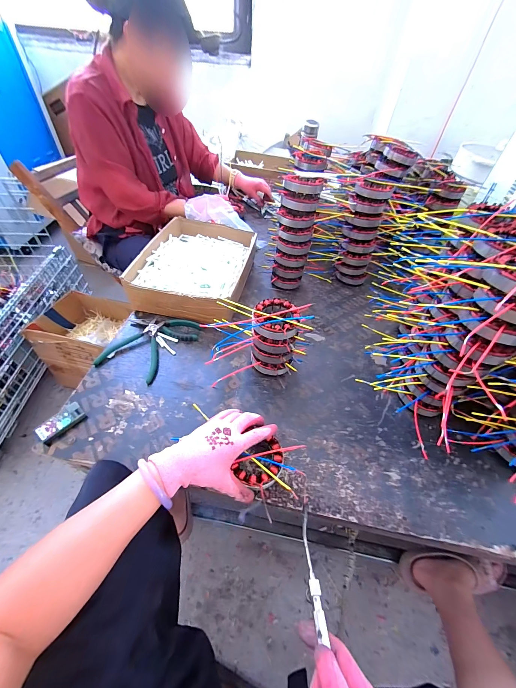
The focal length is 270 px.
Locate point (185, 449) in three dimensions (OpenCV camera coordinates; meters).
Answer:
(-0.095, 0.138, 0.352)

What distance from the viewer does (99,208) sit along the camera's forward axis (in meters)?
0.878

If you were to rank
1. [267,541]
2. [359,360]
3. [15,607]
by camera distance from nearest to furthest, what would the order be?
[15,607]
[359,360]
[267,541]

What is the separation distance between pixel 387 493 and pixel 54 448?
522 mm

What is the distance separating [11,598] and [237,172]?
45.62 inches

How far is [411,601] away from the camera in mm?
731

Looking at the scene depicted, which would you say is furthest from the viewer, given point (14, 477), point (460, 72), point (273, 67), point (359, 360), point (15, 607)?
point (273, 67)

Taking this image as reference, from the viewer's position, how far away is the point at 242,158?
3.909 feet

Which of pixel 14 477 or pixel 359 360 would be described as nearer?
pixel 359 360

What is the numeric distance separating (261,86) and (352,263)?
147.3 centimetres

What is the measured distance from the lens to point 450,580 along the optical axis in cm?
56.9

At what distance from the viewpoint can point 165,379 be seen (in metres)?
0.518

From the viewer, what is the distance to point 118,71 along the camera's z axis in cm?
70.8

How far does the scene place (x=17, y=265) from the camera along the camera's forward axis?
1.195 metres

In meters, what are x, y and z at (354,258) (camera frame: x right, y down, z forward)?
(0.257, -0.226, 0.715)

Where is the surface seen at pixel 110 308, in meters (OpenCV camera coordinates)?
(-0.616, -0.150, 1.120)

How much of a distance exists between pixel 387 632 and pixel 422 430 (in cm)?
62.1

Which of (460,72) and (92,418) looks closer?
(92,418)

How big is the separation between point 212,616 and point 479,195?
4.820 ft

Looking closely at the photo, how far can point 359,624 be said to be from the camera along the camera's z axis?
707 mm

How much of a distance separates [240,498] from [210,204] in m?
0.726

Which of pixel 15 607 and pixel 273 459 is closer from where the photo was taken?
pixel 15 607

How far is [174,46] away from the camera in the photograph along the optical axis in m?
0.745
